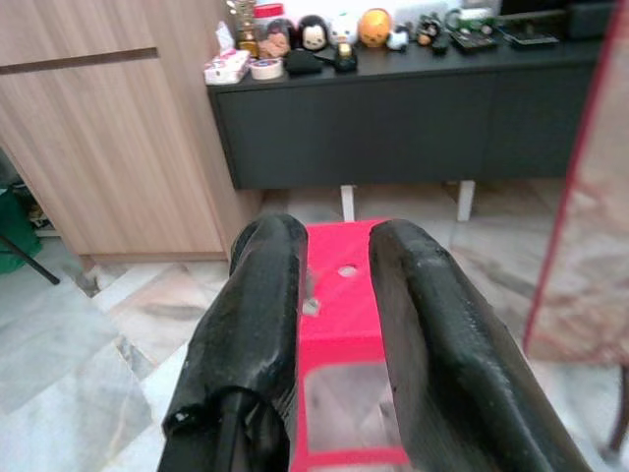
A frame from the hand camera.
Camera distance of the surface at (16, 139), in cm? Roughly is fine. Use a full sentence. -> The camera is separated from the surface at (16, 139) by 108 cm.
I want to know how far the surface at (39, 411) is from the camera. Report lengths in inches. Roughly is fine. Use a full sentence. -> From the lens, the surface at (39, 411) is about 38 in away.
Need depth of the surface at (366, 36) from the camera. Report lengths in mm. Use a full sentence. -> Seen from the camera, the surface at (366, 36) lies at a depth of 1249 mm.
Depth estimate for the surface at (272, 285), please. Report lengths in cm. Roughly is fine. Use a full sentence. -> The z-distance from the camera to the surface at (272, 285) is 6 cm.
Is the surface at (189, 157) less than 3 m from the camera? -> Yes.
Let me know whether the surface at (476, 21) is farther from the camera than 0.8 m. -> Yes.
